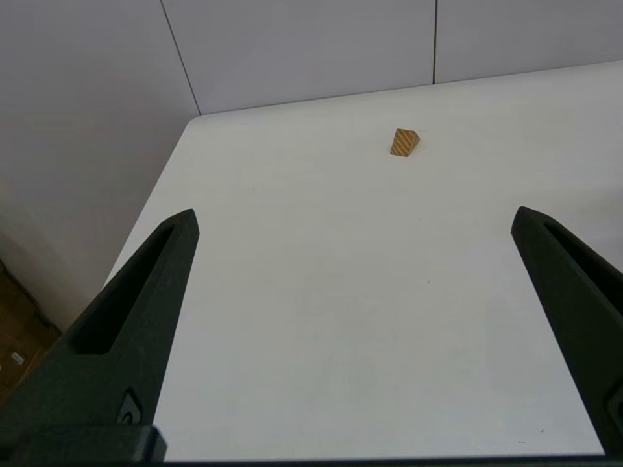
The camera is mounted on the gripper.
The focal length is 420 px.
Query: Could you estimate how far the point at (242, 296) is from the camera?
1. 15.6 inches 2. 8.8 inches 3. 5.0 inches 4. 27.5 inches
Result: 1
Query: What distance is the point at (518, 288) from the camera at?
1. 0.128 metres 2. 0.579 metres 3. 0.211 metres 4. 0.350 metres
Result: 4
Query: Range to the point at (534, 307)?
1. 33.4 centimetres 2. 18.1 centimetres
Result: 1
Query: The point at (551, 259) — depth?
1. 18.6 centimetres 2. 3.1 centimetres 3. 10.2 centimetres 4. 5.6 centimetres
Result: 3
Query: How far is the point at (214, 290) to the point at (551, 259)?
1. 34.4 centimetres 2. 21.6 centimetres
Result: 1
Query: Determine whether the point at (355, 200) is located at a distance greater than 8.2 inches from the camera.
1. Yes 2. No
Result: 1
